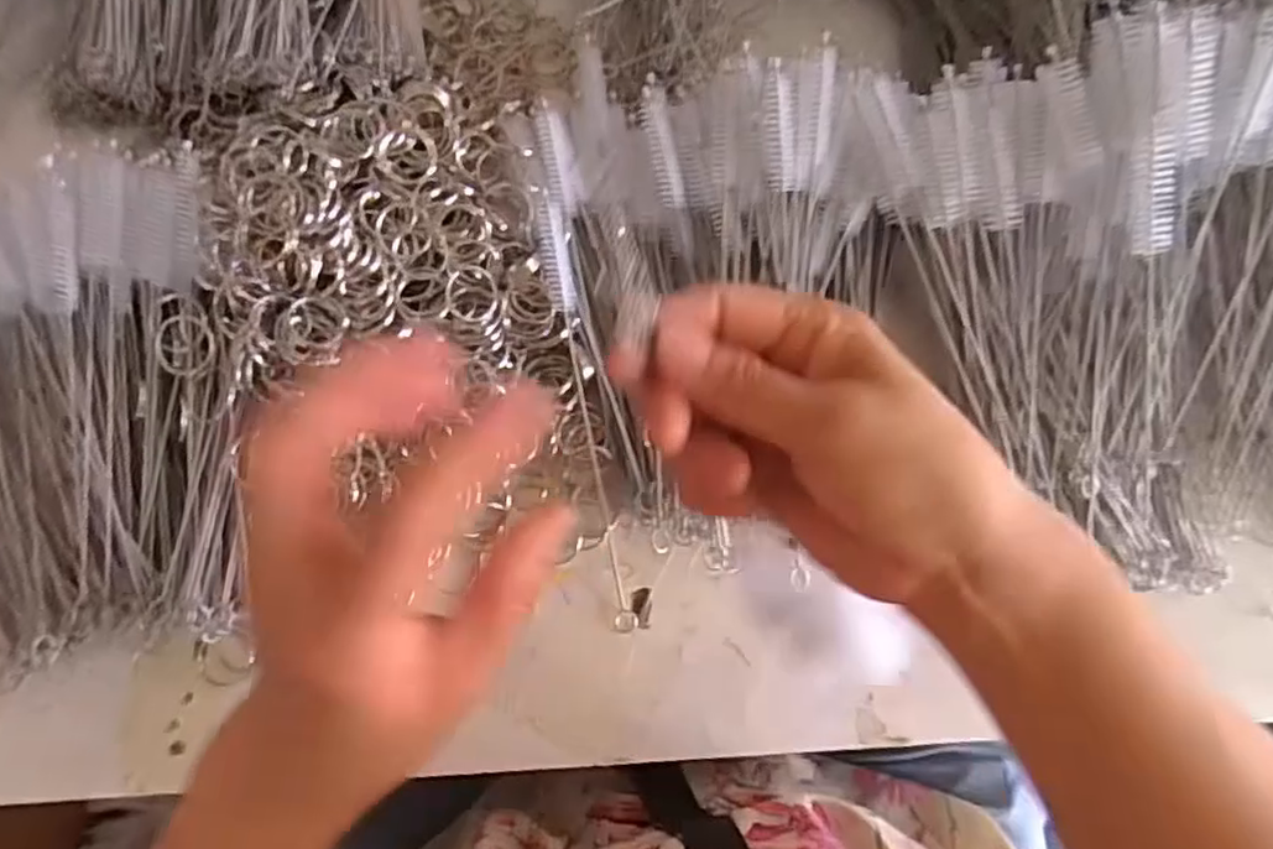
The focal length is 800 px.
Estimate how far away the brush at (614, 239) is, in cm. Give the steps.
Edge pixels: (540, 100), (648, 626)
Real size parallel to the image plane ~ 24.9 cm
Apparent size = sqrt((648 - 540)**2 + (626 - 100)**2) = 537 px
Depth = focal length * real size / apparent size = 800 * 24.9 / 537 = 37.1 cm
